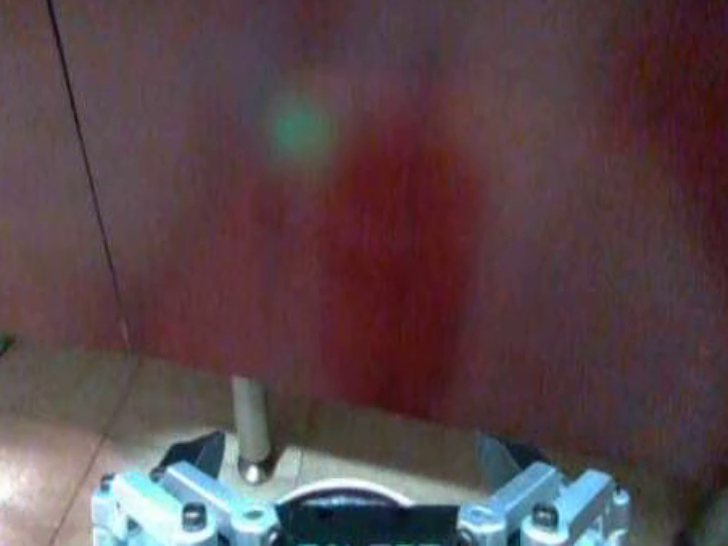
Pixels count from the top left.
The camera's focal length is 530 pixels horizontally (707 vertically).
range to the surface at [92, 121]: 47.7 cm
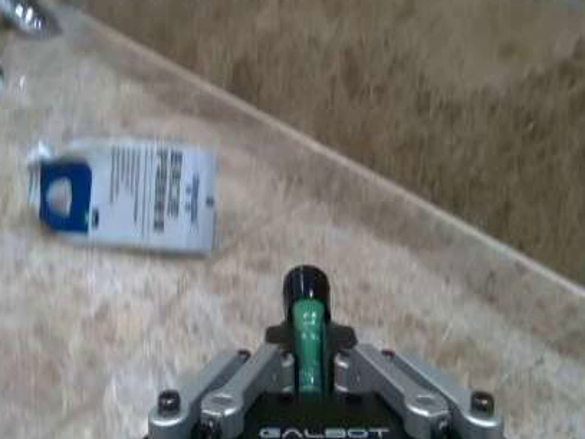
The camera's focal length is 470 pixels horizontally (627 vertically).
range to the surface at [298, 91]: 39.5 cm
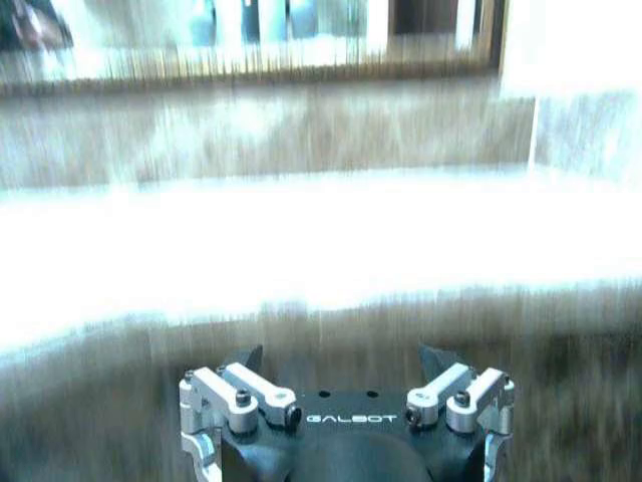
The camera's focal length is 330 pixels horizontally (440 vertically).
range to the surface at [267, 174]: 57.0 cm
